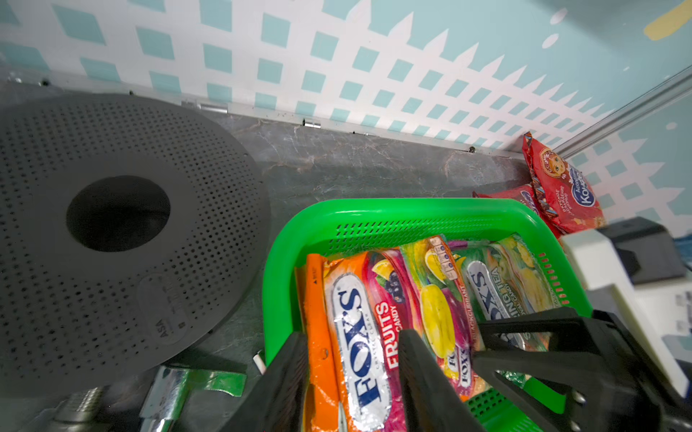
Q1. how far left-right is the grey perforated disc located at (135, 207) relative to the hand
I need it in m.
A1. left: 0.190 meters

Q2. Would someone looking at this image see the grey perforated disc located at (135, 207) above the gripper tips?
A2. yes

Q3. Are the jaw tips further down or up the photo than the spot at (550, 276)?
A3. down

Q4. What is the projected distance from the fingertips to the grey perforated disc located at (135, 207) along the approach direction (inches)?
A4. ~5.1 inches

